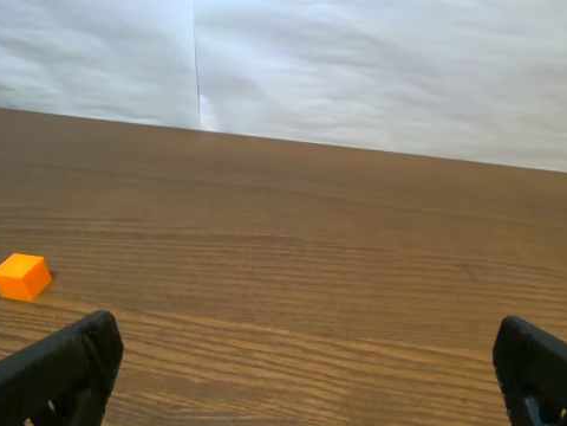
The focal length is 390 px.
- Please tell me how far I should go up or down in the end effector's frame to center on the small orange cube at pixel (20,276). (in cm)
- Go 11.2 centimeters down.
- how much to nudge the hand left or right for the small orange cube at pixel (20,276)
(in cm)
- Looks like 23.0 centimeters to the left.
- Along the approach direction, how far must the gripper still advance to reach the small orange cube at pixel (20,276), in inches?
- I'd say 6.6 inches.
